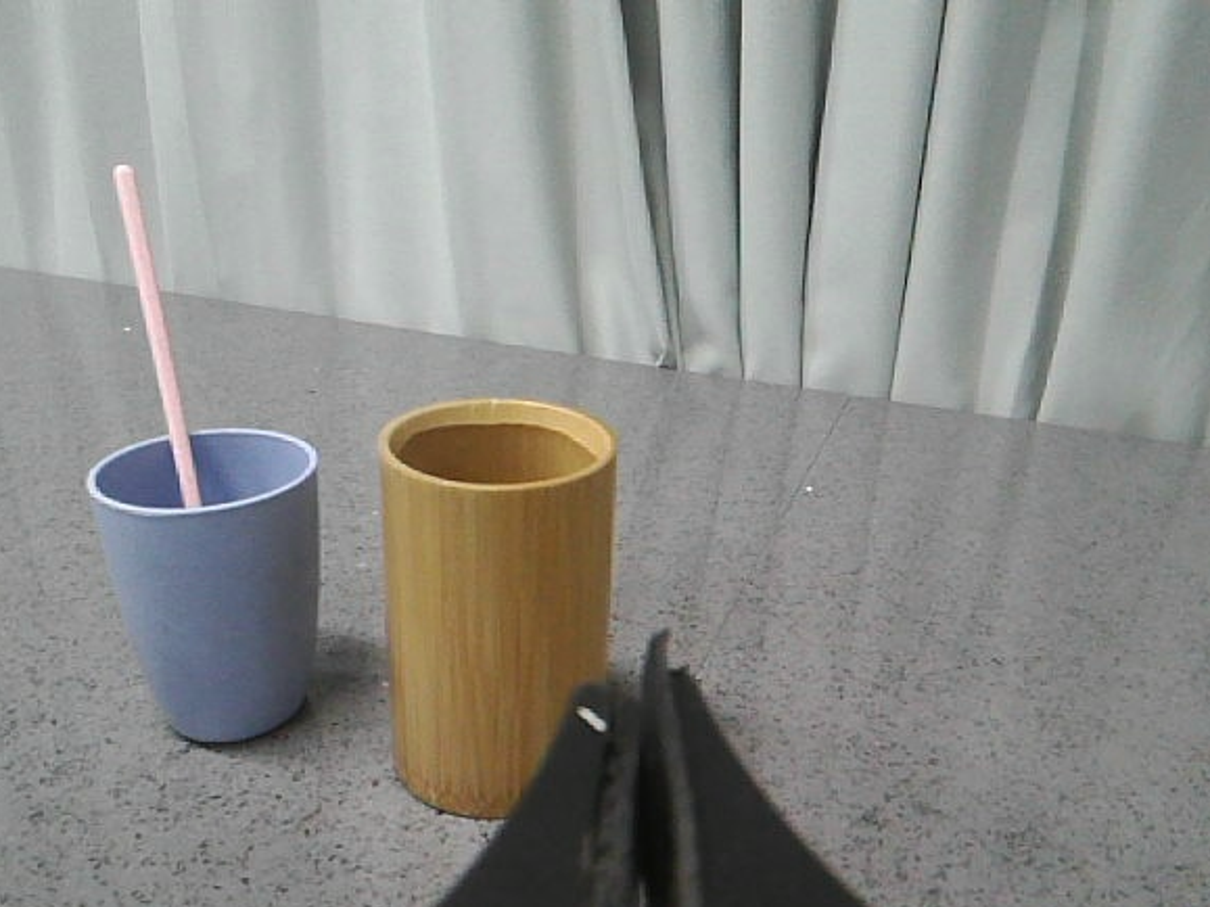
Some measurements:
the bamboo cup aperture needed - 7.6 centimeters.
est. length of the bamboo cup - 15.0 centimeters.
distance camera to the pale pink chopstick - 40.7 centimeters.
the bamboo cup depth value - 34.2 centimeters.
